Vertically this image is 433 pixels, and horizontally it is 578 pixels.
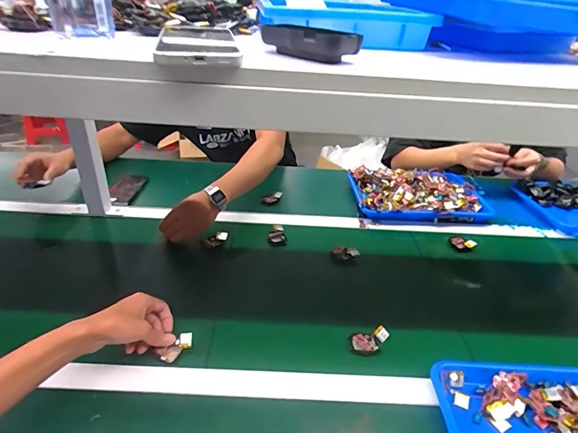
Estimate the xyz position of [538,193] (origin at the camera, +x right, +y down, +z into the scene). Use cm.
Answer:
(66.5, -6.2, 103.3)

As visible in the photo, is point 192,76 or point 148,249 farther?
point 148,249

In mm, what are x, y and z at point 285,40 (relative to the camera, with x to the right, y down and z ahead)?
(-4, -181, 398)

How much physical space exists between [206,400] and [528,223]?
838 millimetres

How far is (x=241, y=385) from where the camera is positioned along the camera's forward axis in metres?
0.54

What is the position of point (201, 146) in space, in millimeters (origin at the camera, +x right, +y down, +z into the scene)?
(-277, -221, 1217)

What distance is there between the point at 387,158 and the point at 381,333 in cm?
77.3

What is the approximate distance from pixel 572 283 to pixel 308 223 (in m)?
1.85

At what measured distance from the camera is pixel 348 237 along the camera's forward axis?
912 mm

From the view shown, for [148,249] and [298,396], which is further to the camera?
[148,249]

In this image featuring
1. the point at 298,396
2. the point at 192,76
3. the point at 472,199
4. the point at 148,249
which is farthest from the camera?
the point at 472,199

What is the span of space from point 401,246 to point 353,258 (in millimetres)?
183

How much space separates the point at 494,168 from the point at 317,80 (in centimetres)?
84.1

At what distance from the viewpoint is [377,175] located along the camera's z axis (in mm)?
1049

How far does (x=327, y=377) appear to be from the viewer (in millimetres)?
551

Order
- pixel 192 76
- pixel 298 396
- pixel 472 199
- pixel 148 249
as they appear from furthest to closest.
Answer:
pixel 472 199, pixel 148 249, pixel 298 396, pixel 192 76

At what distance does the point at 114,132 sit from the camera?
1077 mm

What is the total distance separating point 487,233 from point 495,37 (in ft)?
1.70

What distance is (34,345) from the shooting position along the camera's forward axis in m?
0.44

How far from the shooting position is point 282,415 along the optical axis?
49.8 cm

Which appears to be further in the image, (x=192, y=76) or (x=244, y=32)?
(x=244, y=32)

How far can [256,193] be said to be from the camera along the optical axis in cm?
110.2

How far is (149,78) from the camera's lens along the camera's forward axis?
356mm
